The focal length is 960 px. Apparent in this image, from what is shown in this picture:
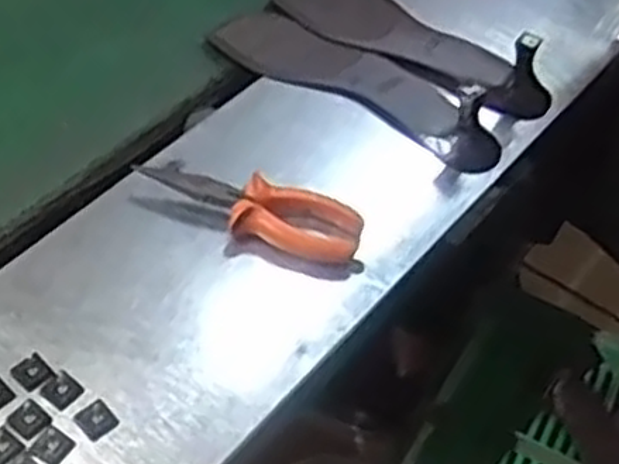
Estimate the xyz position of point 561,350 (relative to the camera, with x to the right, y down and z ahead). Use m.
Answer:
(0.218, 0.103, 0.845)

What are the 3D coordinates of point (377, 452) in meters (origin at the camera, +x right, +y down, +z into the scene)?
(0.084, 0.275, 1.201)

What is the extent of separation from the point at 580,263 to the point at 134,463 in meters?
1.25

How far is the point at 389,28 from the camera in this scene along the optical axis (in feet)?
2.60

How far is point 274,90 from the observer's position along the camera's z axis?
0.74 meters

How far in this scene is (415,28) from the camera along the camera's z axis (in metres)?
0.80

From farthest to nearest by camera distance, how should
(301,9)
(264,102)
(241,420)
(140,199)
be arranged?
(301,9) → (264,102) → (140,199) → (241,420)

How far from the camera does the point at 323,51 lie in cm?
76.2

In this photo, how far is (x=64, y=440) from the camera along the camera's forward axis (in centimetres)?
51.8

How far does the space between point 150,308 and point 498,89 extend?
1.058ft

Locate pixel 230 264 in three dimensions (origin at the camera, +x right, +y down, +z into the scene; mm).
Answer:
(-52, 21, 627)

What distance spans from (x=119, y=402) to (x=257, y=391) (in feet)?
0.27

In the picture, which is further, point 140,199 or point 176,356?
point 140,199

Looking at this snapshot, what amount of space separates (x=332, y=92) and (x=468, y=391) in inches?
11.97

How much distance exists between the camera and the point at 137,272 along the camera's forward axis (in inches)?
24.05

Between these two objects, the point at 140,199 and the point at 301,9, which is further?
the point at 301,9

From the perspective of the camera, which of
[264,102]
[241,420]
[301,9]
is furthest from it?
[301,9]

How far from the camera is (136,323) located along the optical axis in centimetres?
58.4

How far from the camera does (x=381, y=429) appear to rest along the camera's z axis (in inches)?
46.61

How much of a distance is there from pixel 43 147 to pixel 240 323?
0.746ft

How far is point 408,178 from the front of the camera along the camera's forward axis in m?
0.71

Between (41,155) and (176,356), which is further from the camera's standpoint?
(41,155)

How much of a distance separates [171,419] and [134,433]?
23 millimetres
